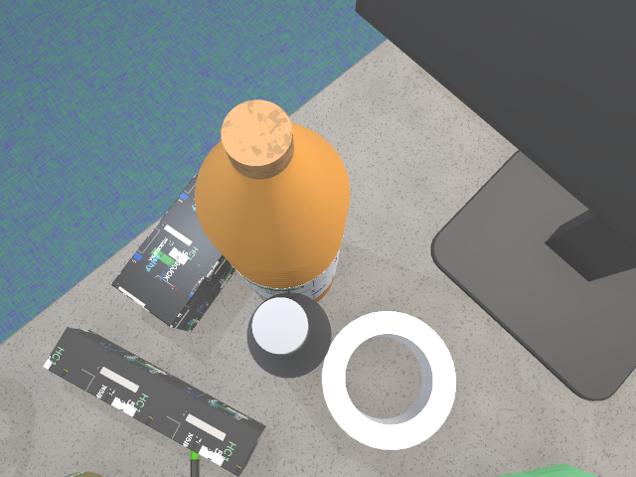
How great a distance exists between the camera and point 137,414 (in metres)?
0.440

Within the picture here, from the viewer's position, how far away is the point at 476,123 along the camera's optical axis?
1.824 ft

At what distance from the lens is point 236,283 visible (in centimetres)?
51.5

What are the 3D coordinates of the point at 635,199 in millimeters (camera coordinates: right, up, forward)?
(217, 27, 355)

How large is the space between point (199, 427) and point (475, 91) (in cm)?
35.3

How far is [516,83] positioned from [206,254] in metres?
0.277

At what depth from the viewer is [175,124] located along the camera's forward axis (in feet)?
4.198

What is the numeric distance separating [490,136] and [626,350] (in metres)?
0.248

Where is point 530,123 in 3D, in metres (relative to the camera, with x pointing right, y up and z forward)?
(0.155, 0.084, 0.380)

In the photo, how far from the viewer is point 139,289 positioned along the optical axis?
43.9 centimetres

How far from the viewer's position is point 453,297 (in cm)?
51.3

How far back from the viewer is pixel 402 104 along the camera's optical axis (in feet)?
1.840

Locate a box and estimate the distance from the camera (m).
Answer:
(156, 398), 0.443 m

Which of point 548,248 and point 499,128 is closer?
point 499,128

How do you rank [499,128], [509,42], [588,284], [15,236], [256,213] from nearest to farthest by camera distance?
[256,213], [509,42], [499,128], [588,284], [15,236]

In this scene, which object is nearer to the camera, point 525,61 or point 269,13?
point 525,61

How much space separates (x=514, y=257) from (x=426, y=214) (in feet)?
0.312

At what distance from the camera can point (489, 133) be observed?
0.553m
